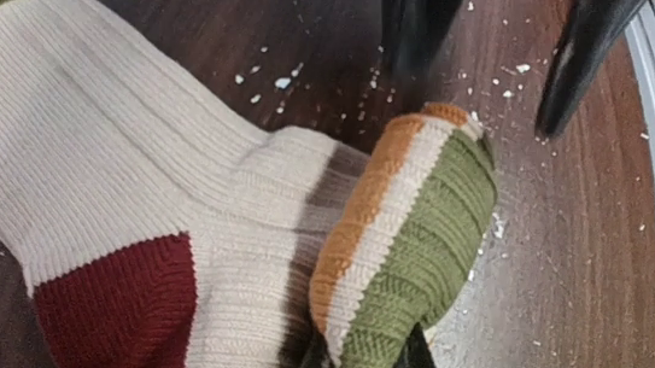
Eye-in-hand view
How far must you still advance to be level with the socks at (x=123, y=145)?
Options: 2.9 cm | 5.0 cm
2.9 cm
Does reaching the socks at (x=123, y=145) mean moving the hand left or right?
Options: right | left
left
